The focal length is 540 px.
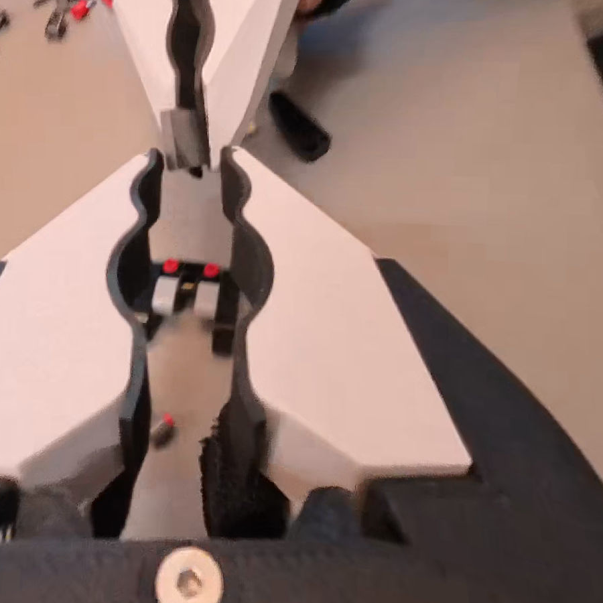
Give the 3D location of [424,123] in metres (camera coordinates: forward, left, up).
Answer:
(0.262, -0.057, 0.086)

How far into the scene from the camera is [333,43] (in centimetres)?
27.6

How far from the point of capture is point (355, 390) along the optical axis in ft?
0.254

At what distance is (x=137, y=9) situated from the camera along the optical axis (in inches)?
5.84

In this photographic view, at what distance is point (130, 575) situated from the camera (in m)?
0.053

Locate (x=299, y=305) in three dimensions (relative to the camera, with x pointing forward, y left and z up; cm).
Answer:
(8.8, 0.1, 0.0)

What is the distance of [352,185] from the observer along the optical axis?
0.243 meters

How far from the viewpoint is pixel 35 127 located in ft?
0.759

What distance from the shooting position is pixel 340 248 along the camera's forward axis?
0.329 ft

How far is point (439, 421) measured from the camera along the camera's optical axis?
0.249ft

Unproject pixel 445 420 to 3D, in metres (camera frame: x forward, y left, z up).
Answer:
(0.076, -0.017, -0.014)

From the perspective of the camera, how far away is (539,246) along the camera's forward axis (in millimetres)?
243
